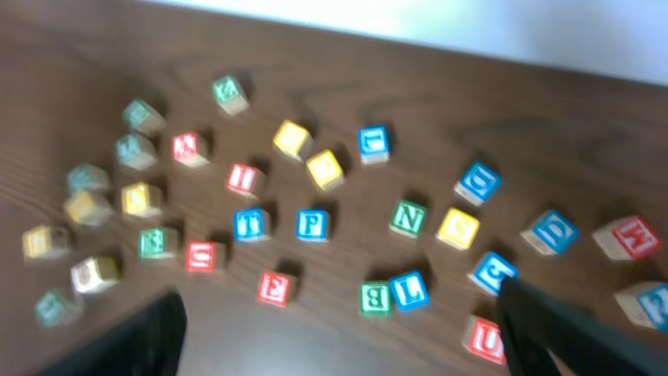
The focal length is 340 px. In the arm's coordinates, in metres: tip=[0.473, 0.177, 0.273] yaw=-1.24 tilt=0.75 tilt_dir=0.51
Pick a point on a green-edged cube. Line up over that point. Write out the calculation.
Green-edged cube: pixel (374, 290)
Where the gripper would land: (372, 299)
Gap right in the image ~ 0.001 m
Gap up in the image ~ 0.008 m
Image right, in the arm's axes = (cos(yaw), sin(yaw)) = (cos(-1.24), sin(-1.24)) = (0.325, -0.946)
Image up, in the arm's axes = (-sin(yaw), cos(yaw)) = (0.946, 0.325)
Move = gap right * image right + gap up * image up = 0.001 * (0.325, -0.946) + 0.008 * (0.946, 0.325) = (0.008, 0.002) m
Goal = tip + move = (0.473, 0.177) + (0.008, 0.002) = (0.481, 0.179) m
Distance to move = sqrt(0.008**2 + 0.002**2) = 0.008 m
Already lined up (within 0.02 m)? 0.008 < 0.02, so yes
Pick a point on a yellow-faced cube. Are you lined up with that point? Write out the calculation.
Yellow-faced cube: pixel (457, 230)
Where the gripper would land: (372, 299)
Gap right in the image ~ 0.083 m
Gap up in the image ~ 0.063 m
Image right, in the arm's axes = (cos(yaw), sin(yaw)) = (cos(-1.24), sin(-1.24)) = (0.325, -0.946)
Image up, in the arm's axes = (-sin(yaw), cos(yaw)) = (0.946, 0.325)
Move = gap right * image right + gap up * image up = 0.083 * (0.325, -0.946) + 0.063 * (0.946, 0.325) = (0.087, -0.058) m
Goal = tip + move = (0.473, 0.177) + (0.087, -0.058) = (0.560, 0.119) m
Distance to move = sqrt(0.087**2 + (-0.058)**2) = 0.105 m
Lined up (within 0.02 m)? 0.105 >= 0.02, so no
